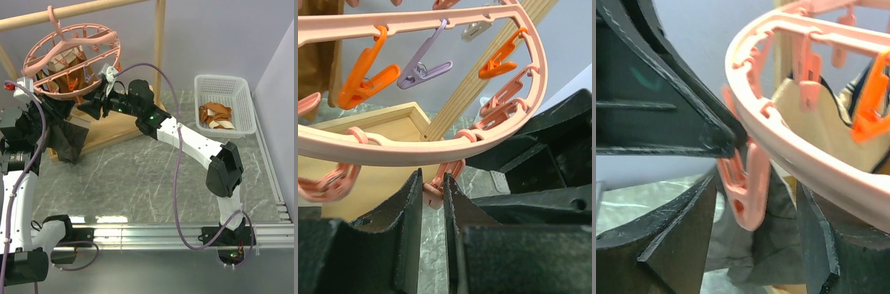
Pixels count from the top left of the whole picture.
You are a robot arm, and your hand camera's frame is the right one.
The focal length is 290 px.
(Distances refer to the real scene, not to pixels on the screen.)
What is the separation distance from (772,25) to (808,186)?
0.525 ft

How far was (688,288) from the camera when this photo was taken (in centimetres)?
10.0

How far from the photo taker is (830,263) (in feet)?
0.22

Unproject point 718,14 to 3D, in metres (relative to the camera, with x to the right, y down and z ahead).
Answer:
(-0.038, -0.209, 0.457)

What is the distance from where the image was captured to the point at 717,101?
155 mm

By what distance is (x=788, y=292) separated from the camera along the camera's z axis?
1.337 feet

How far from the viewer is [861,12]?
493 millimetres

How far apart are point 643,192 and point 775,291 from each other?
0.35 m

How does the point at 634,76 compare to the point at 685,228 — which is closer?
the point at 685,228

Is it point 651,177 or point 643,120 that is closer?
point 643,120

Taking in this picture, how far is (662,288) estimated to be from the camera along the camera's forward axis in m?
0.08

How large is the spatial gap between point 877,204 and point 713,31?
0.45 m

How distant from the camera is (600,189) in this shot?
0.64 meters

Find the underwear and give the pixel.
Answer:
(767, 247)

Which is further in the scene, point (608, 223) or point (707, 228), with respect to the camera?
point (608, 223)

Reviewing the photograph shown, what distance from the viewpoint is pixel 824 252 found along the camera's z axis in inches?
2.96

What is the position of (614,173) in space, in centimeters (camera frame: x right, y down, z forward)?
(-27.9, 5.7, 64.6)

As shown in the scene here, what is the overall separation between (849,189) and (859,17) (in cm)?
50.6
